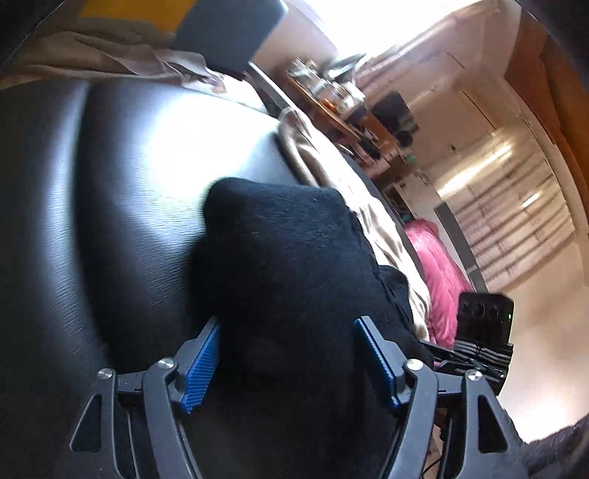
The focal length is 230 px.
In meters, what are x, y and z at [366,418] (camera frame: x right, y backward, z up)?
(0.043, -0.098, -0.089)

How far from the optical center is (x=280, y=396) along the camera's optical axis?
0.337 feet

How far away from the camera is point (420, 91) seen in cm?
180.4

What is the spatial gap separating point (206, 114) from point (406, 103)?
2.80 m

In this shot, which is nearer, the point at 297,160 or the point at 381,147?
the point at 297,160

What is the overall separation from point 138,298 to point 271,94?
33.13 inches

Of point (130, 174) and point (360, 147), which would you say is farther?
point (360, 147)

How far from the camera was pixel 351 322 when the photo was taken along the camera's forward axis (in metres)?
0.12

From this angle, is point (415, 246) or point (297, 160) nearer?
point (297, 160)

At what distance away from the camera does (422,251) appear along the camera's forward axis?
1.01 meters

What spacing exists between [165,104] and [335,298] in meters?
0.30

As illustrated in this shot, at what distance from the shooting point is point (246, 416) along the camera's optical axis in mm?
104

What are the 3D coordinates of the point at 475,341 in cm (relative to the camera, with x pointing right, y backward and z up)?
(25.8, -21.9, -11.7)

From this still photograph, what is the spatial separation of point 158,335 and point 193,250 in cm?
6.8

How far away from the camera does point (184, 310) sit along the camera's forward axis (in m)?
0.13

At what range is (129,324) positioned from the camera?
9.9 cm

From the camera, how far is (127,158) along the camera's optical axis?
145 millimetres
